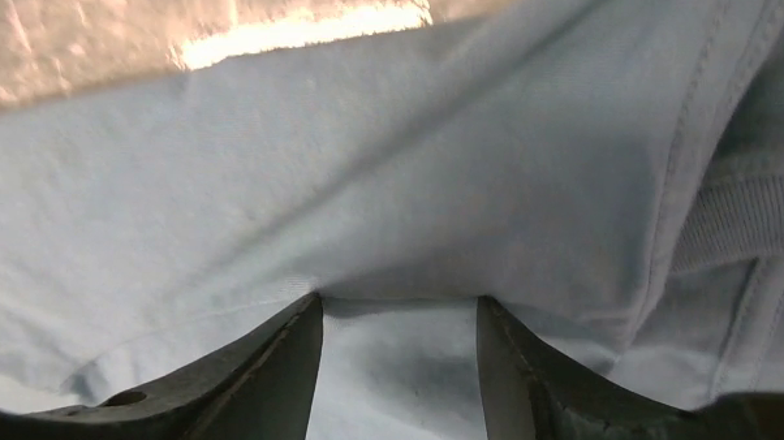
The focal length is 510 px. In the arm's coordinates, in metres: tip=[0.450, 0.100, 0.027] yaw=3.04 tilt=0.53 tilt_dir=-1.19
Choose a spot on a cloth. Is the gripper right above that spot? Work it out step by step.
Cloth: pixel (594, 155)
Going straight down, the gripper lands at: (408, 288)
Error right in the picture ≈ 0.050 m
Error up in the picture ≈ 0.045 m
Picture right, in the arm's axes = (cos(yaw), sin(yaw)) = (cos(3.04), sin(3.04)) = (-0.995, 0.101)
Picture up, in the arm's axes = (-sin(yaw), cos(yaw)) = (-0.101, -0.995)
Move = error right * picture right + error up * picture up = 0.050 * (-0.995, 0.101) + 0.045 * (-0.101, -0.995) = (-0.054, -0.040) m
New position = tip + move = (0.450, 0.100) + (-0.054, -0.040) = (0.396, 0.060) m
Distance to move = sqrt((-0.054)^2 + (-0.040)^2) = 0.067 m
Lined up (within 0.02 m)? 0.067 >= 0.02, so no
